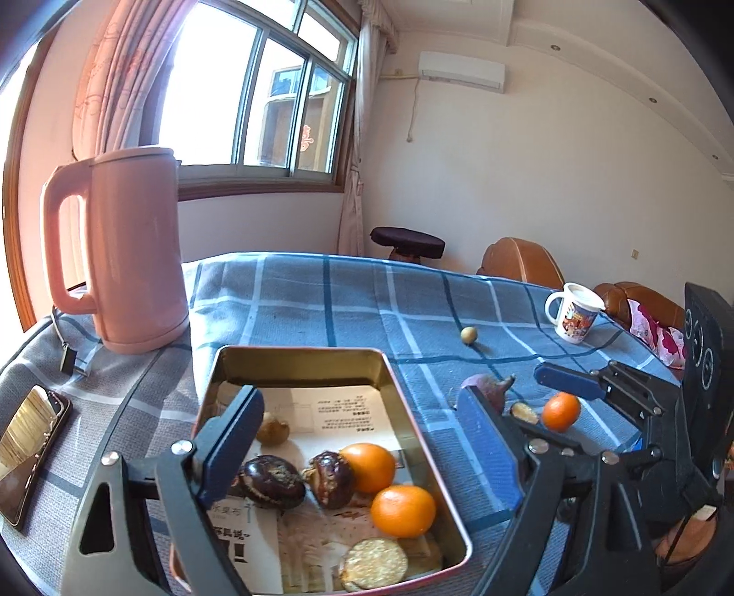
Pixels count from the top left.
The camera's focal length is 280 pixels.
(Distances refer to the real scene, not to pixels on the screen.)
What distance is there between the point at (266, 207) and the point at (318, 425)? A rough figure will do. Write numbers in words.
One thousand five hundred seventeen millimetres
What distance is there between the point at (127, 257) and the point at (217, 180)? A rough figure will do. Write numbers in words.
One thousand one hundred twenty-eight millimetres
What distance is there between the point at (474, 229) and the point at (510, 516)? A rough figure will do. Write numbers in words.
Two thousand five hundred forty-one millimetres
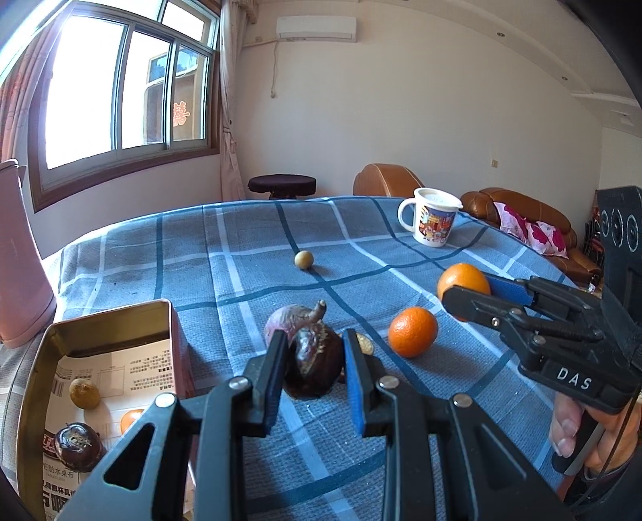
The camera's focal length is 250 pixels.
What distance is there between the point at (286, 284) and the point at (431, 95)? A rough figure will do. Write numbers in words.
Two thousand six hundred sixty-eight millimetres
What distance is there between the point at (479, 384) and the point at (149, 436)? A rough figure will do. Write numbers in words.
Two hundred forty millimetres
What distance is there between the point at (190, 241) and the point at (271, 76)? A rough figure will do. Write numbers in words.
Two thousand four hundred ninety-three millimetres
